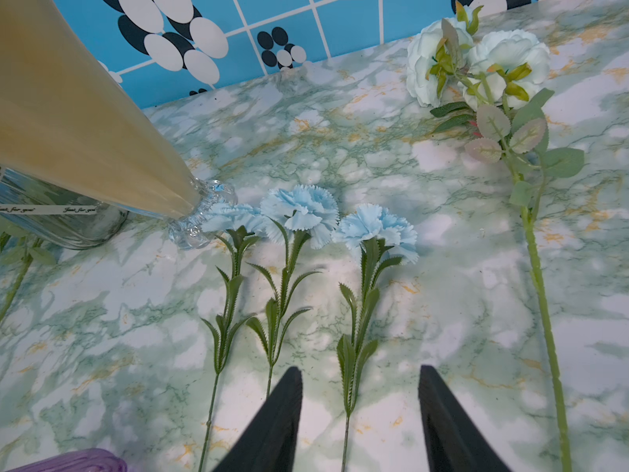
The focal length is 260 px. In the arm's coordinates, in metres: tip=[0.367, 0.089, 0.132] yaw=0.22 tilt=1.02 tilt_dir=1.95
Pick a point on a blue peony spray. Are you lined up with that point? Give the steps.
Blue peony spray: at (475, 61)
Spot straight below the gripper: (395, 391)
Error right in the image ≈ 0.105 m
Error up in the image ≈ 0.260 m
Image right, in the arm's axes = (cos(yaw), sin(yaw)) = (cos(0.22), sin(0.22)) = (0.976, 0.218)
Image up, in the arm's axes = (-sin(yaw), cos(yaw)) = (-0.218, 0.976)
Move = error right × image right + error up × image up = 0.105 × (0.976, 0.218) + 0.260 × (-0.218, 0.976) = (0.046, 0.277) m
New position = tip + move = (0.367, 0.089) + (0.046, 0.277) = (0.413, 0.366) m
Length of the move = √(0.046² + 0.277²) = 0.281 m
Lined up (within 0.02 m)? 0.281 ≥ 0.02, so no
